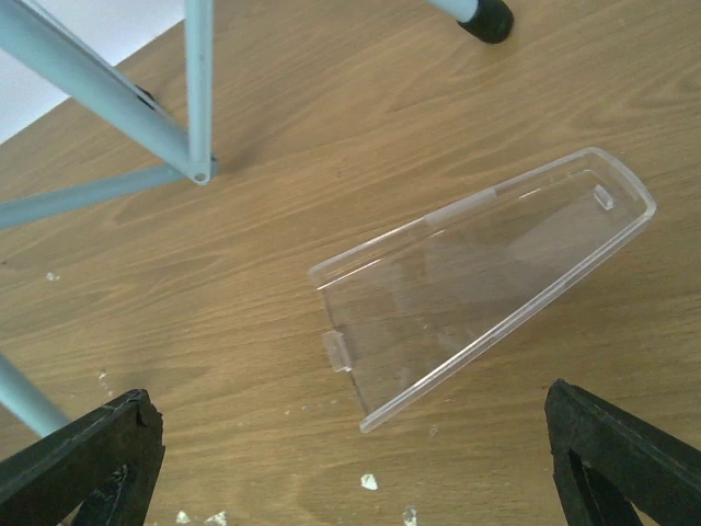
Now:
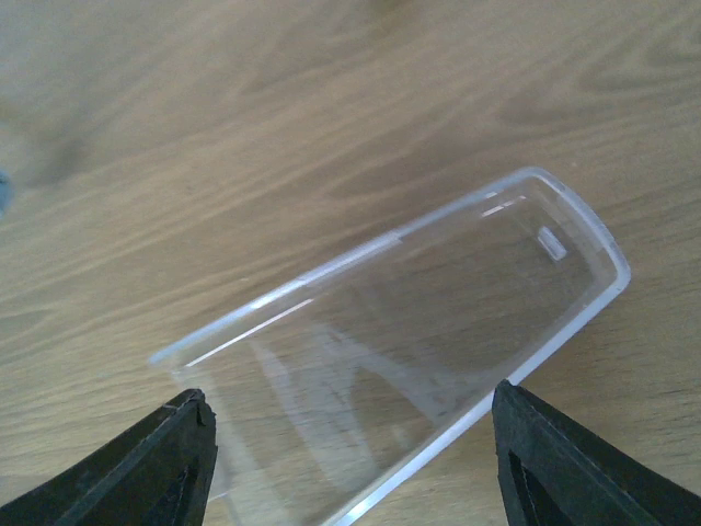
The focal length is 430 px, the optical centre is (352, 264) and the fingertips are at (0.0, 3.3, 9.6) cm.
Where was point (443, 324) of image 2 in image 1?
[522, 253]
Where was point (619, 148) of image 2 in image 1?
[655, 142]
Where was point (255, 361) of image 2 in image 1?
[380, 282]
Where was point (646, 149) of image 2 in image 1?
[674, 142]
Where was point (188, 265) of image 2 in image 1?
[334, 222]
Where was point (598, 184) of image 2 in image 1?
[639, 164]
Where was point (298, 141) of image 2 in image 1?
[423, 142]
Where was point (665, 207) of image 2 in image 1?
[686, 177]
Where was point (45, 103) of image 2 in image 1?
[233, 121]
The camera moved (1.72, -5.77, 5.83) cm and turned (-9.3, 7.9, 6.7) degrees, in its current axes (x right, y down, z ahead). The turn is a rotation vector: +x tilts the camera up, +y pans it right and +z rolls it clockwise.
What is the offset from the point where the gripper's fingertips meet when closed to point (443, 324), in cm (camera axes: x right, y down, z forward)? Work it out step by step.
Match in image 1: (522, 253)
Lens distortion: small
Without the rotation = (522, 253) rotated by (9.3, -7.9, -6.7) degrees = (453, 168)
Disparity in y = 168 - 324 = -156 px
Pixels from centre = 168 - 264 = -96 px
Depth = (focal length × move down - pixels from centre × move ahead) / disparity = (430 × (-5.77) - (-96) × 5.83) / (-156) = (-2481.1 - (-559.68)) / (-156) = -1921.42 / (-156) = 12.3 cm
Right of the camera = (x - centre x) × depth / focal length = (443 - 352) × 12.3 / 430 = 2.6 cm
Down from the camera = (y - centre y) × depth / focal length = (324 - 264) × 12.3 / 430 = 1.7 cm
From the fingertips = (right, down, depth) - fingertips = (2.6, 1.7, 12.3) - (0.0, 3.3, 9.6) = (2.6, -1.6, 2.7) cm
Between the fingers? no
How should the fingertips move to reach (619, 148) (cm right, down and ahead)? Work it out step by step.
Match in image 1: (655, 142)
Lens distortion: small
Without the rotation = (655, 142) rotated by (9.3, -7.9, -6.7) degrees = (570, 45)
Disparity in y = 45 - 148 = -103 px
Pixels from centre = 45 - 264 = -219 px
Depth = (focal length × move down - pixels from centre × move ahead) / disparity = (430 × (-5.77) - (-219) × 5.83) / (-103) = (-2481.1 - (-1276.77)) / (-103) = -1204.33 / (-103) = 11.7 cm
Right of the camera = (x - centre x) × depth / focal length = (619 - 352) × 11.7 / 430 = 7.3 cm
Down from the camera = (y - centre y) × depth / focal length = (148 - 264) × 11.7 / 430 = -3.2 cm
From the fingertips = (right, down, depth) - fingertips = (7.3, -3.2, 11.7) - (0.0, 3.3, 9.6) = (7.3, -6.5, 2.1) cm
Between the fingers? no
